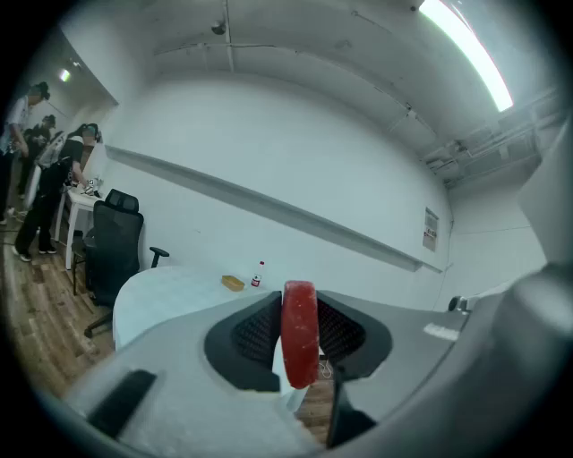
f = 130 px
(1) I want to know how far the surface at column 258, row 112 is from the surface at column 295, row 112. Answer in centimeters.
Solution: about 40.9cm
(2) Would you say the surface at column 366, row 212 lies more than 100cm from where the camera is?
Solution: yes
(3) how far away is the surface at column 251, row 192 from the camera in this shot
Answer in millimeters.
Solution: about 1198mm
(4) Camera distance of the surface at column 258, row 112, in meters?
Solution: about 1.197m
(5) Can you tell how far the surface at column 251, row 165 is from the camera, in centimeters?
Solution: about 113.4cm
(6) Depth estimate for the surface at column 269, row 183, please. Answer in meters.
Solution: about 1.140m
